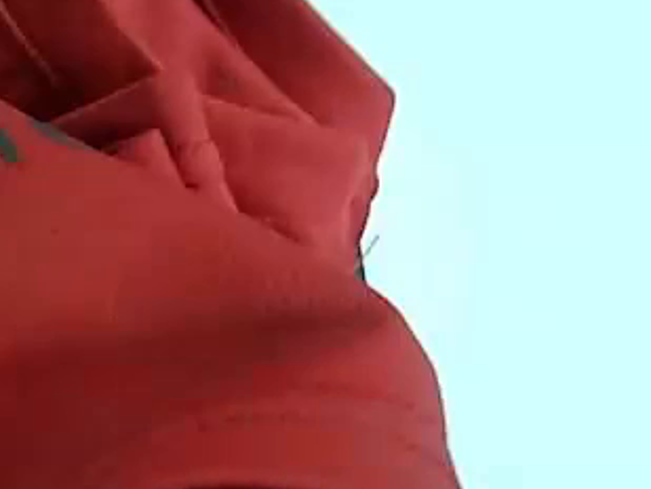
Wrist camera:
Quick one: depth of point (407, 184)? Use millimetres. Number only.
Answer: 268
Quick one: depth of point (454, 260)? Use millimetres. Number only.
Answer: 266
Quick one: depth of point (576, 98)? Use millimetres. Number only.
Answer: 290
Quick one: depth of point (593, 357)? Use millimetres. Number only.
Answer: 270
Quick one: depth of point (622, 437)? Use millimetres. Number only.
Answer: 266
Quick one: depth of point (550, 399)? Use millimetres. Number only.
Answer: 263
